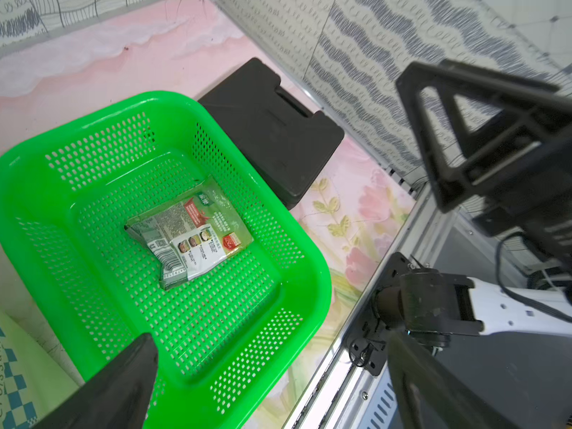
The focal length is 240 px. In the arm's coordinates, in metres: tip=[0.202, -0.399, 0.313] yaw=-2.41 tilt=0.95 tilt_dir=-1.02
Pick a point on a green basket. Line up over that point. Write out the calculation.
Green basket: pixel (232, 325)
Spot straight below the gripper: (222, 339)
Gap right in the picture ≈ 0.013 m
Gap up in the picture ≈ 0.017 m
Picture right, in the arm's axes = (cos(yaw), sin(yaw)) = (cos(-2.41), sin(-2.41)) = (-0.744, -0.668)
Picture up, in the arm's axes = (-sin(yaw), cos(yaw)) = (0.668, -0.744)
Move = gap right × picture right + gap up × picture up = 0.013 × (-0.744, -0.668) + 0.017 × (0.668, -0.744) = (0.002, -0.021) m
Goal = tip + move = (0.202, -0.399) + (0.002, -0.021) = (0.204, -0.420) m
Distance to move = √(0.002² + (-0.021)²) = 0.021 m
Lined up before the move (within 0.02 m)? 0.021 ≥ 0.02, so no
